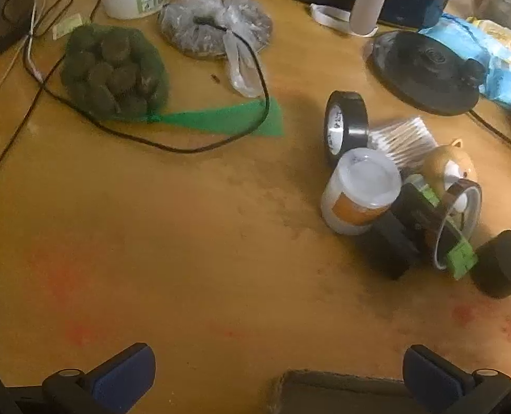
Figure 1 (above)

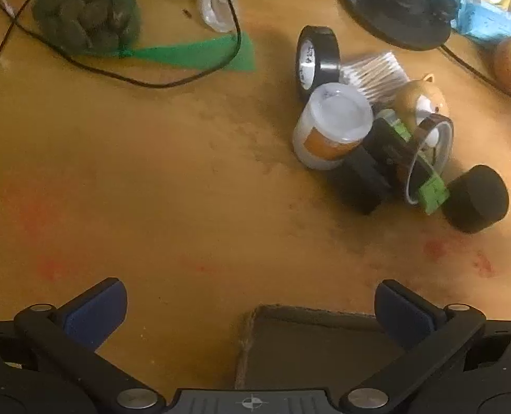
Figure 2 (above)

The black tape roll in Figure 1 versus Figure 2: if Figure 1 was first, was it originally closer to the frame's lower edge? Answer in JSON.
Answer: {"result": "yes"}
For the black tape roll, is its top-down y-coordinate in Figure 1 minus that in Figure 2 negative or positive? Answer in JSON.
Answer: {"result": "positive"}
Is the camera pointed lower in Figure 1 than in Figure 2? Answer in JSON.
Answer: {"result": "no"}
